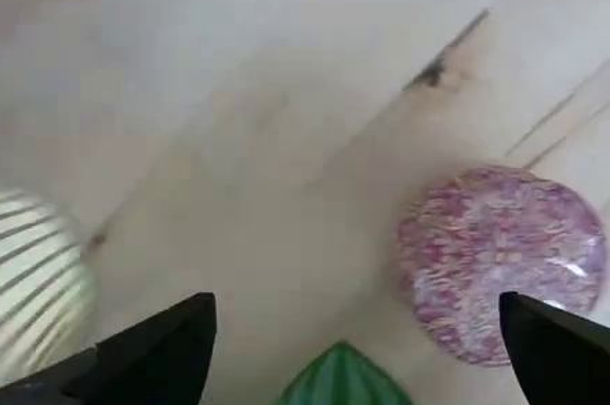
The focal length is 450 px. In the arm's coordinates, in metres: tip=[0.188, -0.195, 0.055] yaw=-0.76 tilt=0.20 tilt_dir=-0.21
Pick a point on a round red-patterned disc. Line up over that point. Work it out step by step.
Round red-patterned disc: at (501, 233)
Spot straight below the gripper: (306, 247)
Error right in the image ≈ 0.075 m
Error up in the image ≈ 0.002 m
Image right, in the arm's axes = (cos(yaw), sin(yaw)) = (cos(-0.76), sin(-0.76)) = (0.725, -0.689)
Image up, in the arm's axes = (-sin(yaw), cos(yaw)) = (0.689, 0.725)
Move = error right * image right + error up * image up = 0.075 * (0.725, -0.689) + 0.002 * (0.689, 0.725) = (0.056, -0.050) m
New position = tip + move = (0.188, -0.195) + (0.056, -0.050) = (0.244, -0.245) m
Distance to move = sqrt(0.056^2 + (-0.050)^2) = 0.075 m
Lined up already (within 0.02 m)? 0.075 >= 0.02, so no
